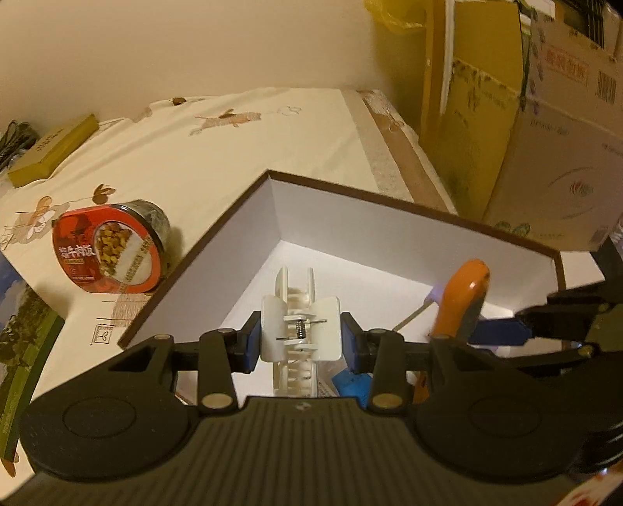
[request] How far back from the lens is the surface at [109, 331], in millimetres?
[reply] 324 millimetres
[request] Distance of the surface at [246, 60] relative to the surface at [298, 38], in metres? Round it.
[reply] 0.18 metres
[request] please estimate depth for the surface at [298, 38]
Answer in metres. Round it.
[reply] 0.74 metres
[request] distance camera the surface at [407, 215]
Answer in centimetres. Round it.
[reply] 28 centimetres
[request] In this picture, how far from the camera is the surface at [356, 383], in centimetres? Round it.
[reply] 25 centimetres
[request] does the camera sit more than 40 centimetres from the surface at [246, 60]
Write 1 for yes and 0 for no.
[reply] 1
